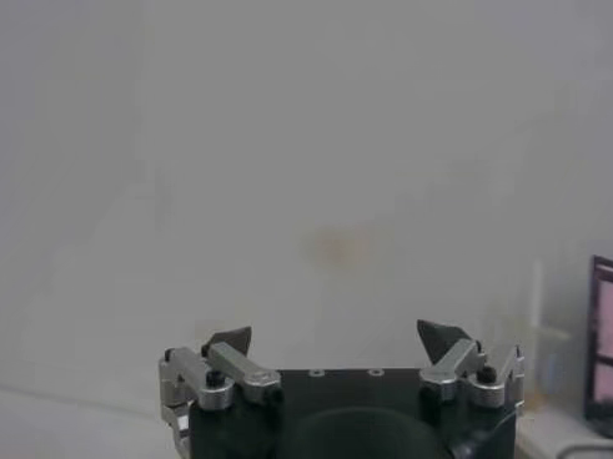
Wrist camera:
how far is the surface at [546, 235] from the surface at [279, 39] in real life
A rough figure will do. 572 mm
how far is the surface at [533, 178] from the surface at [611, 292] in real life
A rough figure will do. 226 mm
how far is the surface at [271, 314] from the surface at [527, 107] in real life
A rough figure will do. 573 mm
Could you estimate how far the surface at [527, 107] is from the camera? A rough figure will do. 718 mm
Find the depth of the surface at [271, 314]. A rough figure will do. 659 mm
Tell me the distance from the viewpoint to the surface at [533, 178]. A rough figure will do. 718 mm
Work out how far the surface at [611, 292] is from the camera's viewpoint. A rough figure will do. 658 mm
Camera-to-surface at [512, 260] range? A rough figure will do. 712 mm
